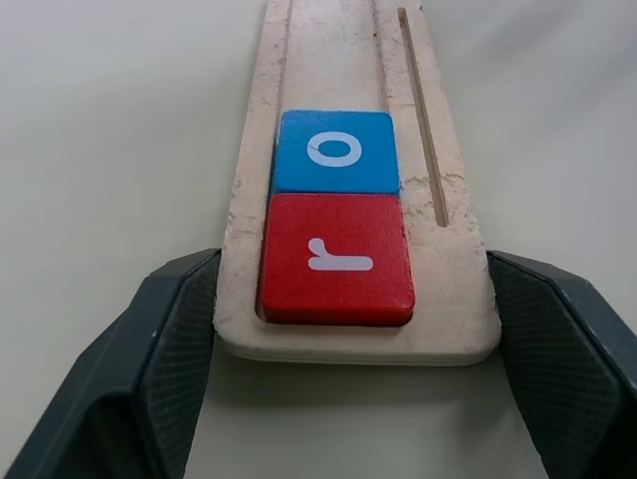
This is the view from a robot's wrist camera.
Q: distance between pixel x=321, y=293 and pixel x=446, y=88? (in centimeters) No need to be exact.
Roughly 10 centimeters

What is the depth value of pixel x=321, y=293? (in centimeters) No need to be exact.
Roughly 8 centimeters

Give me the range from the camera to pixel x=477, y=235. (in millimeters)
Roughly 101 millimeters

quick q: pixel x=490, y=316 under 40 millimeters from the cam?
No

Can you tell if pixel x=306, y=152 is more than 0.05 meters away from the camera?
Yes

